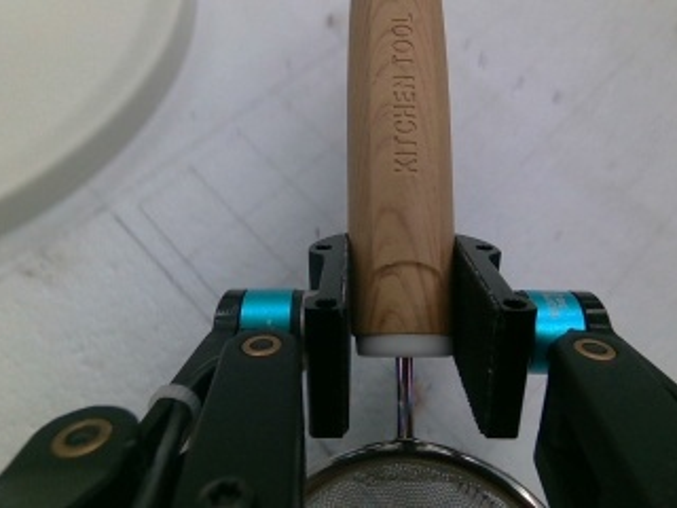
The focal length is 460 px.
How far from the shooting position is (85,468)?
51 mm

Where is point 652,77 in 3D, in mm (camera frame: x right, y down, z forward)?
(123, -69, 174)

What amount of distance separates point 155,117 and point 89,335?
0.240 feet

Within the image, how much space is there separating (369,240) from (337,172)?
0.070 metres

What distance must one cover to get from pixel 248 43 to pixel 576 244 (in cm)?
13.4

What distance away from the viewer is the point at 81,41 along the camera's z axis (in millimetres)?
151

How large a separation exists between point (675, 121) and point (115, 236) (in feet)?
0.653

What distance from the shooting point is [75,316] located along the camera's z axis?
0.127m

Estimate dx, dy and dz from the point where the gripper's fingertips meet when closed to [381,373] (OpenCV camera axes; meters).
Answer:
(-0.002, 0.025, 0.011)

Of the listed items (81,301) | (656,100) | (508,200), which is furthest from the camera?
(656,100)

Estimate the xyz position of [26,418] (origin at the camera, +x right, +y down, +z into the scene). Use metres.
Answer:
(-0.078, 0.041, 0.117)

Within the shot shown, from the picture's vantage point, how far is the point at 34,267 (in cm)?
13.2

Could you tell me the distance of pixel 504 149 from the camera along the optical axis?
15.7 cm

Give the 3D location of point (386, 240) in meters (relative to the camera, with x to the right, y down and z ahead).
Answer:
(0.009, -0.002, 0.082)

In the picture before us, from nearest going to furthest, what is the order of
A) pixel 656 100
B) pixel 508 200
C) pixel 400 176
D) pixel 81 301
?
pixel 400 176 < pixel 81 301 < pixel 508 200 < pixel 656 100

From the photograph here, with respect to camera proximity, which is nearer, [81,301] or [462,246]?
[462,246]

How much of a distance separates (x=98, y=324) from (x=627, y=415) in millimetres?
124

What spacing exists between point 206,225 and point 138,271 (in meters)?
0.023

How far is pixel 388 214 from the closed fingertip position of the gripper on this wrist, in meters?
0.033

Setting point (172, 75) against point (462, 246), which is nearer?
point (462, 246)

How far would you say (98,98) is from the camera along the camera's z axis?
0.143 m

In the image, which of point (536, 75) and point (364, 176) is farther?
point (536, 75)

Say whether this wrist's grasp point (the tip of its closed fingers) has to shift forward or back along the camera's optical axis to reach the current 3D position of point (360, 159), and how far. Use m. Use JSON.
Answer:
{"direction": "back", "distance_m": 0.022}

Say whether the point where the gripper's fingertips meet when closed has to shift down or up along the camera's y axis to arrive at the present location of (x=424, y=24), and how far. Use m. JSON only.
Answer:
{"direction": "up", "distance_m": 0.057}

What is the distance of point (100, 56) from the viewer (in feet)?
0.490

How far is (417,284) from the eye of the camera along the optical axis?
0.080 metres

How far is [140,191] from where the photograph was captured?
0.143 m
